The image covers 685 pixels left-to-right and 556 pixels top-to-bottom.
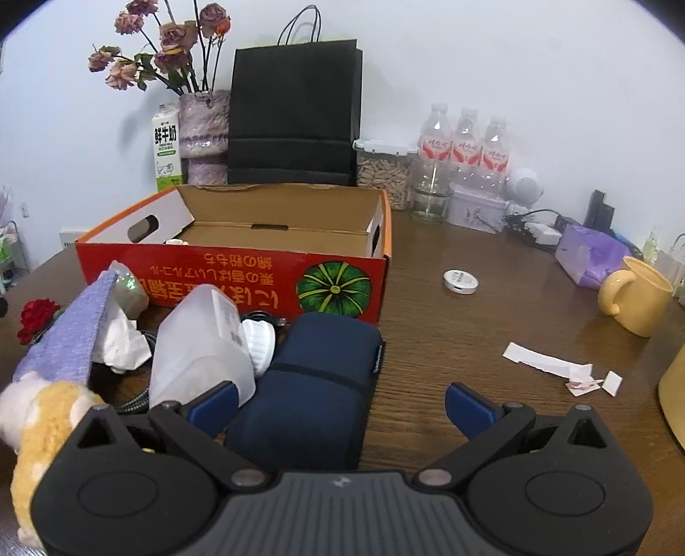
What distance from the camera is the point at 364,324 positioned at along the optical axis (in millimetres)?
235

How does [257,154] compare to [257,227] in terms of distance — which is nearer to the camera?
[257,227]

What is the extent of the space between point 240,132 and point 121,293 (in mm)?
464

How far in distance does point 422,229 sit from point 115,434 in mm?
504

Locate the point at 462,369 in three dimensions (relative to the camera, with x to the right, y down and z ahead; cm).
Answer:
(9.6, 4.8, 24.0)

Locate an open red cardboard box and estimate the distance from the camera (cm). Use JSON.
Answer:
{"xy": [240, 278], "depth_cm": 25.0}

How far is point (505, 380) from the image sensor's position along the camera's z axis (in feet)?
0.76

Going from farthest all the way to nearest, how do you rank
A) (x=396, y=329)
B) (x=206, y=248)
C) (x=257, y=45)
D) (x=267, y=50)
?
1. (x=257, y=45)
2. (x=267, y=50)
3. (x=396, y=329)
4. (x=206, y=248)

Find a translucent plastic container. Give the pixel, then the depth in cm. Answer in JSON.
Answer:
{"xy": [201, 347], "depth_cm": 16.0}

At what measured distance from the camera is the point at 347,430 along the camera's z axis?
163 mm

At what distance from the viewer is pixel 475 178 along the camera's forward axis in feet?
1.80

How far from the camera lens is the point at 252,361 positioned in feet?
0.64

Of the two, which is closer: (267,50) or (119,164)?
(267,50)

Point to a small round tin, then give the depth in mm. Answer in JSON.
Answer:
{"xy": [460, 281], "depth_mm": 343}

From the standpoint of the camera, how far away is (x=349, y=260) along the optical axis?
0.23 metres

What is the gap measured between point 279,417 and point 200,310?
8.2 cm

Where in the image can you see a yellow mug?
(638, 300)

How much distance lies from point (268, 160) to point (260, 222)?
0.19 metres

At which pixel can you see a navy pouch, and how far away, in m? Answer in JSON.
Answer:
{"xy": [317, 377], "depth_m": 0.189}

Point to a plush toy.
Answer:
[39,415]

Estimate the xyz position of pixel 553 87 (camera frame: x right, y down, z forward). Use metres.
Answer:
(0.444, -0.468, 0.437)

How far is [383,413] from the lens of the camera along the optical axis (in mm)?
204

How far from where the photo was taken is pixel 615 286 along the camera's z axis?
285 millimetres
